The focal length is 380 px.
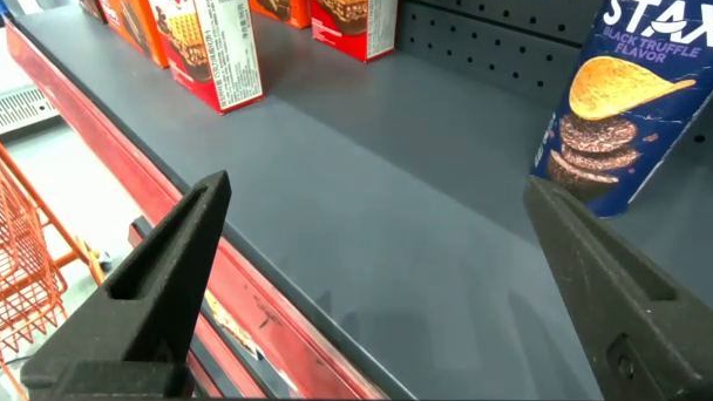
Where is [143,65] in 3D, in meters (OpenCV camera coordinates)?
(-0.237, -0.151, 0.425)

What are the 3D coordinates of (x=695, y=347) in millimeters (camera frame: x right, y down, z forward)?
(60, 26, 69)

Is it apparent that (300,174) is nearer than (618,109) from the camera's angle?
No

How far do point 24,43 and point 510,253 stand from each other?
585 millimetres

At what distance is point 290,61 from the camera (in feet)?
1.416

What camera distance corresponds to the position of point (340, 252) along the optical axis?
245mm

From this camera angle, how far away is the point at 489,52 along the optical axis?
0.389m

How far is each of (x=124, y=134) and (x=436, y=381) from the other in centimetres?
32.9

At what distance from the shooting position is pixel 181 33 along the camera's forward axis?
337 mm

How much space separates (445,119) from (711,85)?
0.177m

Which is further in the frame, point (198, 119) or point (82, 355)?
point (198, 119)

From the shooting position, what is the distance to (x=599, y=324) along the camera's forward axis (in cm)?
8.9

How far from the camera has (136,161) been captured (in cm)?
31.0

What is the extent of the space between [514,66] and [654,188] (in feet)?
0.557

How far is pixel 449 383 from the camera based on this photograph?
19.0cm

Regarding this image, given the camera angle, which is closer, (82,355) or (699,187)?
(82,355)

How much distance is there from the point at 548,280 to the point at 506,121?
0.163m

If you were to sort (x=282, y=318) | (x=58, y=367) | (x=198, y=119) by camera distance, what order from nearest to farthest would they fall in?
(x=58, y=367) → (x=282, y=318) → (x=198, y=119)

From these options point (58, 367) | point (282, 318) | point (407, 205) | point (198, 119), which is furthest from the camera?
point (198, 119)

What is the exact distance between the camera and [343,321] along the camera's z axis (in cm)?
21.2

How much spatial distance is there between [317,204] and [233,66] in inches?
6.24

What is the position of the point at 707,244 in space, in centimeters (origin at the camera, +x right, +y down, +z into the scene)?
(22.0, 2.8, 24.4)

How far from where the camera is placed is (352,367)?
19.4cm
